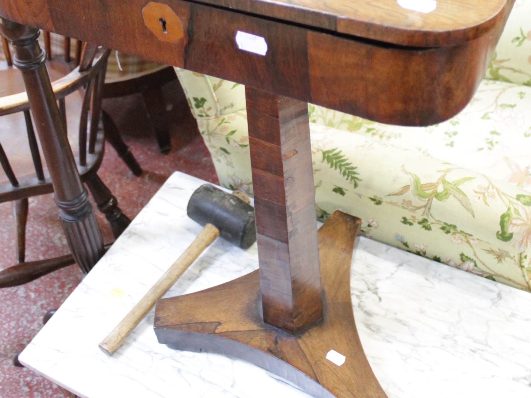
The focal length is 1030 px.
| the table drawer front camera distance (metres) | 0.96 |
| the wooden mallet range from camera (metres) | 1.46 |
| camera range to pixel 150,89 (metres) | 1.96 |
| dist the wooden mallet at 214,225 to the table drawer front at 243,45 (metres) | 0.55 |
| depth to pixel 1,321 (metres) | 1.72 |
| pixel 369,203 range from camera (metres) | 1.40 |
